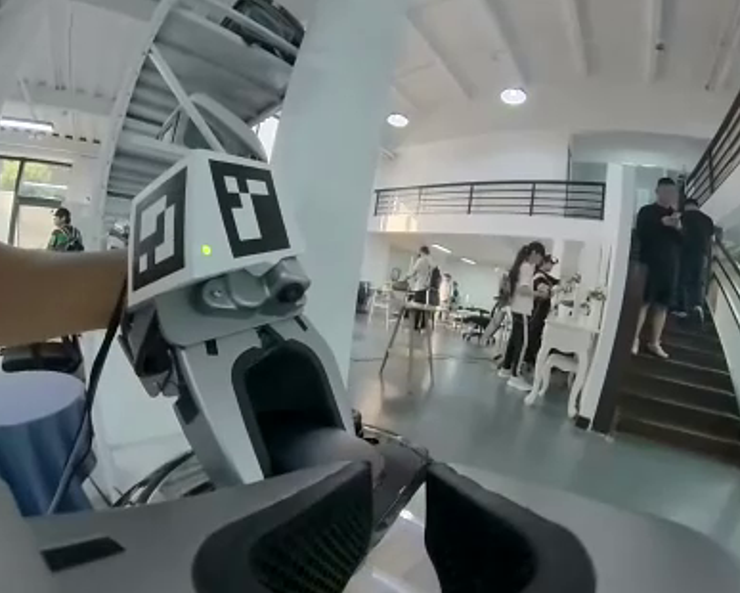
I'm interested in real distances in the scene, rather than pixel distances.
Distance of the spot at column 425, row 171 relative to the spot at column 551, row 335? roughly 5991 millimetres
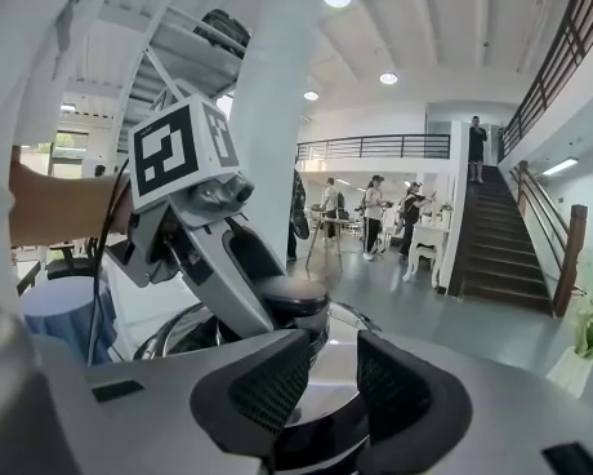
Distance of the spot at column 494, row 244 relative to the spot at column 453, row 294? roughly 1234 millimetres
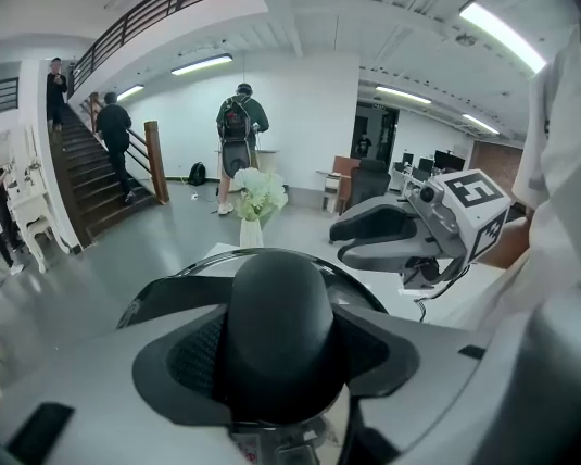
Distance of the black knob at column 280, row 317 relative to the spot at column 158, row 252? roughly 1808 millimetres
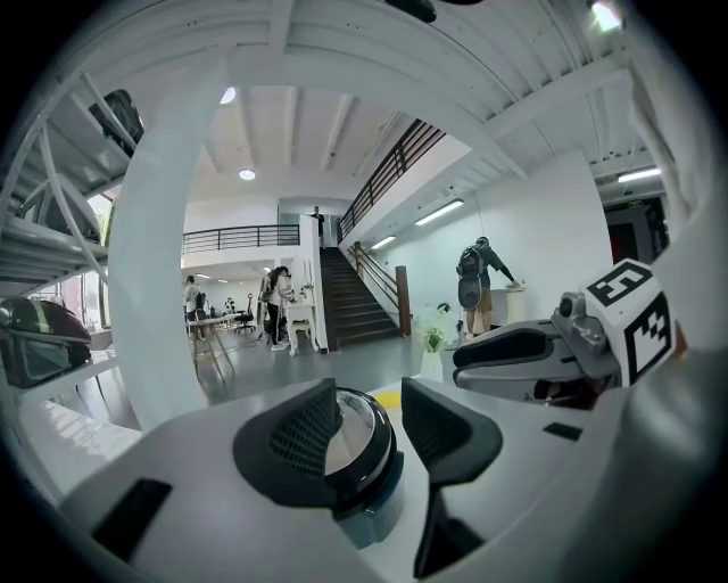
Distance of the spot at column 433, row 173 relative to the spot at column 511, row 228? roughly 1550 millimetres
